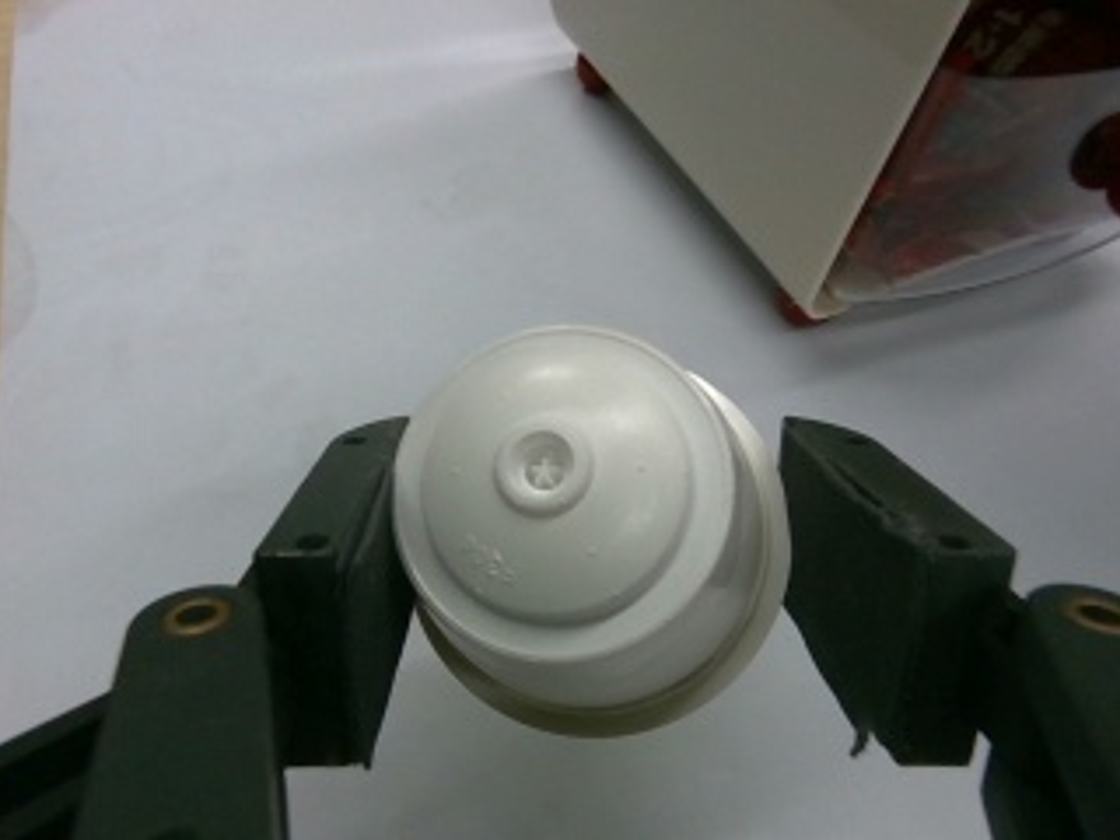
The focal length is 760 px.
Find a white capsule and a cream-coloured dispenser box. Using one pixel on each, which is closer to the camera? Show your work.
White capsule: pixel (589, 526), depth ≈ 7.7 cm
Cream-coloured dispenser box: pixel (775, 131), depth ≈ 17.8 cm
Depths: 7.7 < 17.8
Closer: white capsule
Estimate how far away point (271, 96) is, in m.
0.265
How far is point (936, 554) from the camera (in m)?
0.068
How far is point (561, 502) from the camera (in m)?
0.077
